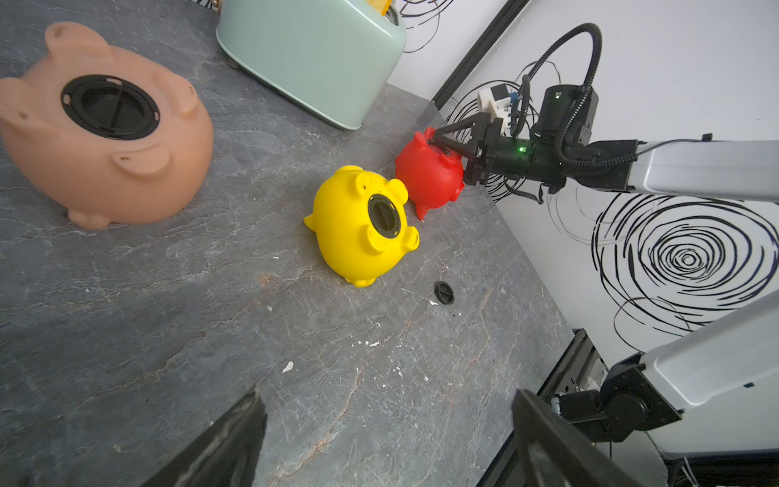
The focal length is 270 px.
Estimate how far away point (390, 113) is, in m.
0.62
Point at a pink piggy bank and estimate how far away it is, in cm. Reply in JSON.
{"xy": [106, 139], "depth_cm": 16.1}
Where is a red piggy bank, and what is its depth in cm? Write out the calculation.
Pixel: (430, 177)
Opposite edges: (413, 138), (448, 201)
Apparent size = sqrt((448 - 413)**2 + (201 - 138)**2) = 72 px
Physical size ~ 10.9 cm
Depth = focal length * physical size / apparent size = 270 * 10.9 / 72 = 40.9 cm
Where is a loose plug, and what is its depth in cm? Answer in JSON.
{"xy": [443, 292], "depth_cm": 41.9}
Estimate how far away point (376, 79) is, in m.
0.40
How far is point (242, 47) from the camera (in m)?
0.36
